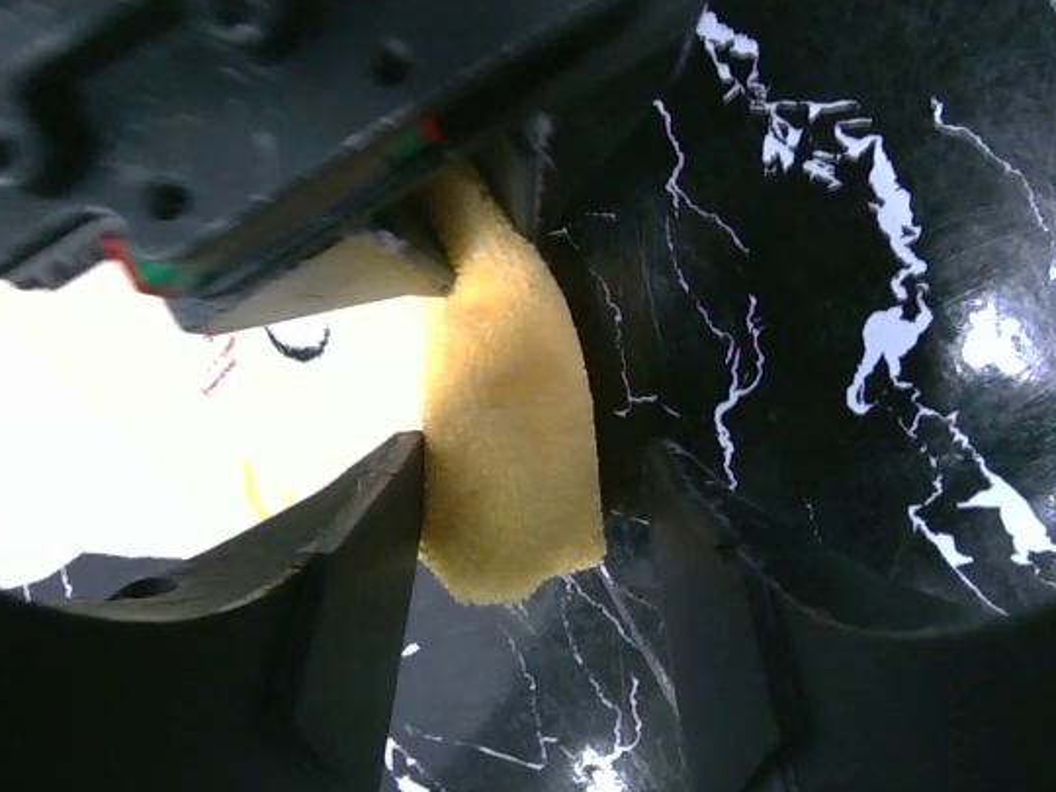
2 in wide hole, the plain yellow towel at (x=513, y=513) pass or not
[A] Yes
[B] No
A
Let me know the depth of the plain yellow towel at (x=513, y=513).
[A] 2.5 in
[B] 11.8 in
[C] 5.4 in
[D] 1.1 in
C
